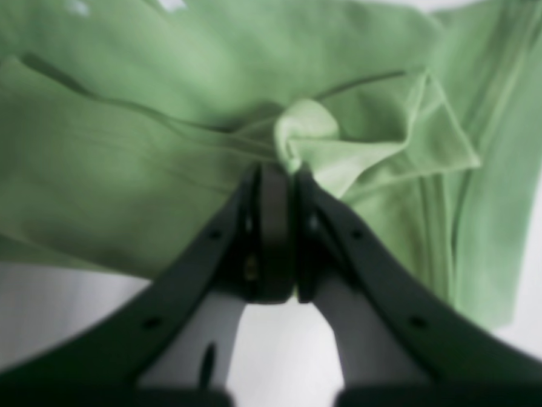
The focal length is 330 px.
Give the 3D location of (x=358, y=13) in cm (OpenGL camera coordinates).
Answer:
(4.2, 9.2, -15.8)

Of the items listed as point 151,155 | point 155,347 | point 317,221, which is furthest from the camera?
point 151,155

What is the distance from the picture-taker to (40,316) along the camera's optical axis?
0.165 m

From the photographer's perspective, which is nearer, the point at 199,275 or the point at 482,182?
the point at 199,275

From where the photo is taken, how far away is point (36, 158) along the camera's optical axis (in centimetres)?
13.5

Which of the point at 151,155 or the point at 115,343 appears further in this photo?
the point at 151,155

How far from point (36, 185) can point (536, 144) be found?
0.238m

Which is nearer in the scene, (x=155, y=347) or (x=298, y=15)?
(x=155, y=347)

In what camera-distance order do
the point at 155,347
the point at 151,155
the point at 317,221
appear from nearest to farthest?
the point at 155,347
the point at 317,221
the point at 151,155

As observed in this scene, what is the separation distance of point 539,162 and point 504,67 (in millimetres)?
54

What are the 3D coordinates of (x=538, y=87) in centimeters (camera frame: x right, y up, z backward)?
(13.9, 6.0, -16.4)

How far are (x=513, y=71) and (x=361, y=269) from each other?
0.524 ft

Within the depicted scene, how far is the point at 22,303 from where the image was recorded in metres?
0.164

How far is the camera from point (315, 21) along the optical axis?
158 mm

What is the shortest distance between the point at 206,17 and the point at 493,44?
0.143 meters

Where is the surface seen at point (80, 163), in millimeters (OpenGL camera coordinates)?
(-76, 16, -137)

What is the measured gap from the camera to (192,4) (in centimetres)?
15.3

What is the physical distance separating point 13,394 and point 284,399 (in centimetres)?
17.1

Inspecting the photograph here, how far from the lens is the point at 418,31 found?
0.521 ft

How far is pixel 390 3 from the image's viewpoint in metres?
0.160

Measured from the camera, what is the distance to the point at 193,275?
7.2 centimetres

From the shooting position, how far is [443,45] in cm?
16.1
